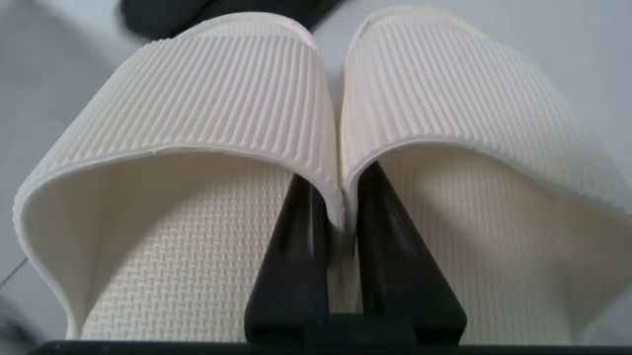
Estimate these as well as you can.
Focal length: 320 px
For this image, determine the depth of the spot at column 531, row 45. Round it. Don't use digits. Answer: Twenty-nine centimetres.
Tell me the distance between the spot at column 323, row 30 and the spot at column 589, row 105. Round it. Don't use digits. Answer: Twenty-four centimetres.
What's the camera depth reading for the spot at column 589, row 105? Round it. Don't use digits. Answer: Twenty-eight centimetres.
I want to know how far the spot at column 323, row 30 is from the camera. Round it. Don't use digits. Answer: Thirty centimetres.
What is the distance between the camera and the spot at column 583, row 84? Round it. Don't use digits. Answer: Twenty-eight centimetres.
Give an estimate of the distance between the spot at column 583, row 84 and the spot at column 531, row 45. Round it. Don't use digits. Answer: Six centimetres.
